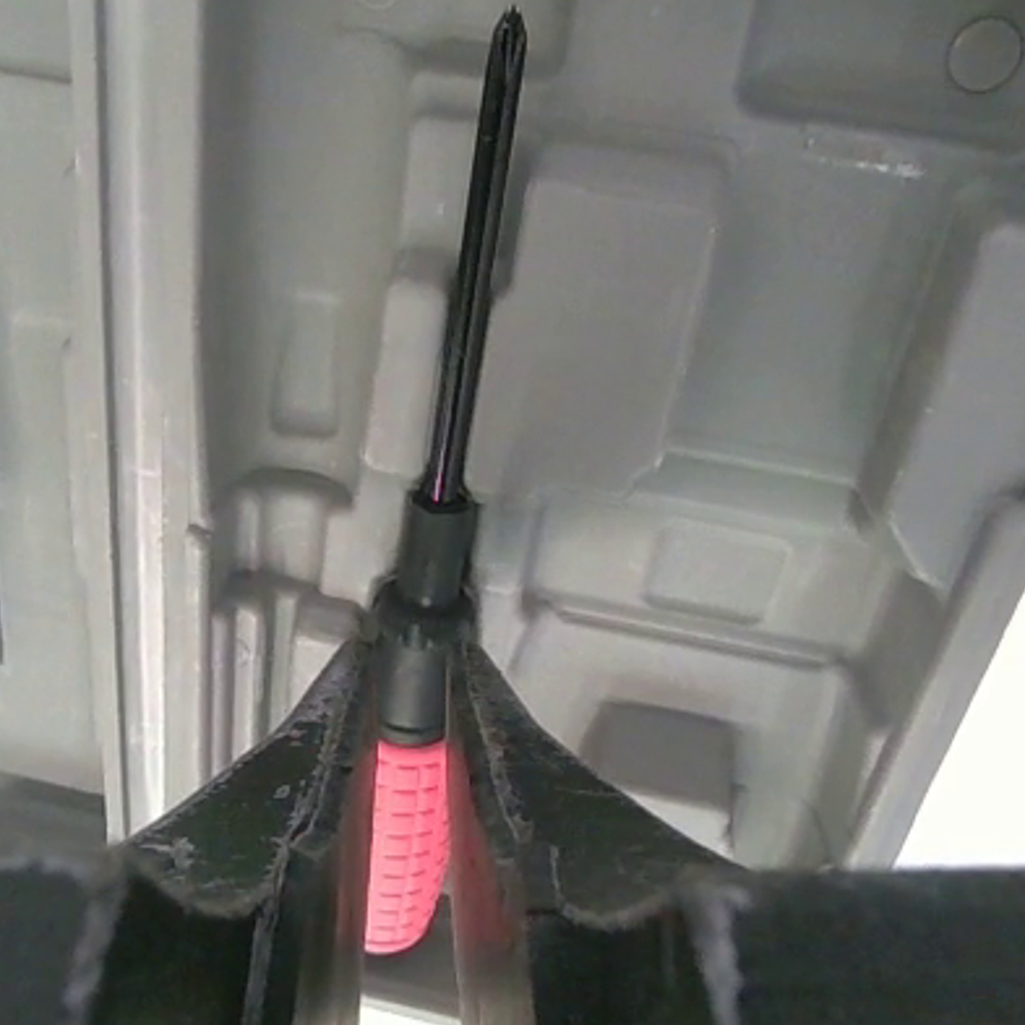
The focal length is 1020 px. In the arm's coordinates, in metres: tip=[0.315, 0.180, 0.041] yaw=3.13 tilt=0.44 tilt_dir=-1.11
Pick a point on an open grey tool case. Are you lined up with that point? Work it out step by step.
Open grey tool case: pixel (622, 285)
Spot straight below the gripper: (415, 637)
Gap right in the image: about 0.025 m
Gap up in the image: about 0.052 m
Image right, in the arm's axes = (cos(yaw), sin(yaw)) = (cos(3.13), sin(3.13)) = (-1.000, 0.012)
Image up, in the arm's axes = (-sin(yaw), cos(yaw)) = (-0.012, -1.000)
Move = gap right * image right + gap up * image up = 0.025 * (-1.000, 0.012) + 0.052 * (-0.012, -1.000) = (-0.026, -0.052) m
Target = tip + move = (0.315, 0.180) + (-0.026, -0.052) = (0.289, 0.128) m
Distance to move = sqrt((-0.026)^2 + (-0.052)^2) = 0.058 m
Lined up (within 0.02 m)? 0.058 >= 0.02, so no
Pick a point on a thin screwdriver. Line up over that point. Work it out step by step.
Thin screwdriver: pixel (457, 389)
Spot straight below the gripper: (415, 637)
Gap right in the image: about 0.005 m
Gap up in the image: about 0.038 m
Image right, in the arm's axes = (cos(yaw), sin(yaw)) = (cos(3.13), sin(3.13)) = (-1.000, 0.012)
Image up, in the arm's axes = (-sin(yaw), cos(yaw)) = (-0.012, -1.000)
Move = gap right * image right + gap up * image up = 0.005 * (-1.000, 0.012) + 0.038 * (-0.012, -1.000) = (-0.005, -0.038) m
Target = tip + move = (0.315, 0.180) + (-0.005, -0.038) = (0.310, 0.142) m
Distance to move = sqrt((-0.005)^2 + (-0.038)^2) = 0.038 m
Lined up before moving (within 0.02 m)? 0.038 >= 0.02, so no
